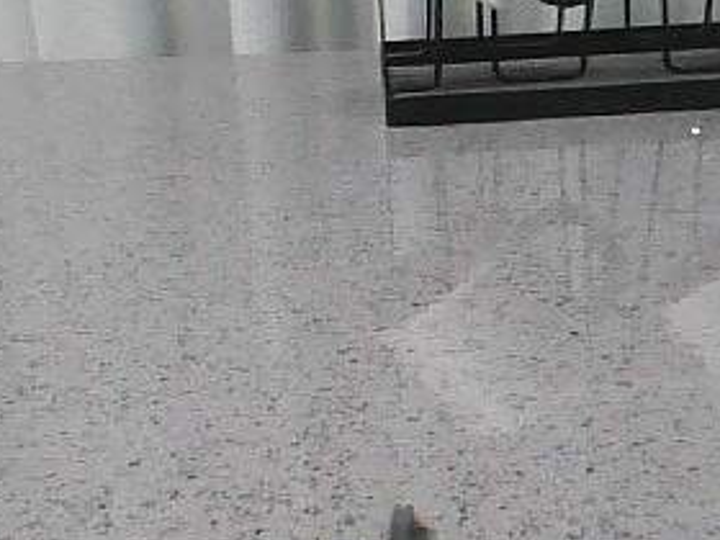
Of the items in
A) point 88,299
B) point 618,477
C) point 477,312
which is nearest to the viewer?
point 618,477

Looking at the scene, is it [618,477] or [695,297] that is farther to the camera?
[695,297]

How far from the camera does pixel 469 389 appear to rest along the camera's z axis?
1.112 ft

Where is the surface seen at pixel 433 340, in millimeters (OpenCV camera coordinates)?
(22, 21, 369)

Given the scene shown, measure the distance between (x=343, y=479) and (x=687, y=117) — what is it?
34.2 cm

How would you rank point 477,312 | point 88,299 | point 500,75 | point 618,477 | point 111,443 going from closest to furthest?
point 618,477
point 111,443
point 477,312
point 88,299
point 500,75

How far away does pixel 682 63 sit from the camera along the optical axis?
0.68 meters

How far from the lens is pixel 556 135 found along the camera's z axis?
1.851ft

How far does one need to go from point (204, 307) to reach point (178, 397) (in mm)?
63

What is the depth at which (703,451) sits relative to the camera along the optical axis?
0.30m

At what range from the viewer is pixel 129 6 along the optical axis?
2.548 feet

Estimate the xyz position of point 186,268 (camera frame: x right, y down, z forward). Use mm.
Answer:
(-60, 0, 436)

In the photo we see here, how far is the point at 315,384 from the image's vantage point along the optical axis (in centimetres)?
34.6

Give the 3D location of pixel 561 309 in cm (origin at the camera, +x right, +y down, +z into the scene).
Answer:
(6.2, 1.2, 38.5)

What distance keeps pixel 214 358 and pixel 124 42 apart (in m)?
0.46

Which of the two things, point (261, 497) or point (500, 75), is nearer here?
point (261, 497)

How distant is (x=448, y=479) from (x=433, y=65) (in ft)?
1.39

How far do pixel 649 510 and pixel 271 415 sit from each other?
0.10 metres

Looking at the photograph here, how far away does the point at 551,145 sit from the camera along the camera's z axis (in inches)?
21.56

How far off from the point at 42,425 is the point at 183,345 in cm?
5.7

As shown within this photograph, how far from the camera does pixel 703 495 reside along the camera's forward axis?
282mm

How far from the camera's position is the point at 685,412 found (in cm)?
31.9

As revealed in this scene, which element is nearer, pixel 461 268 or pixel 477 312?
pixel 477 312
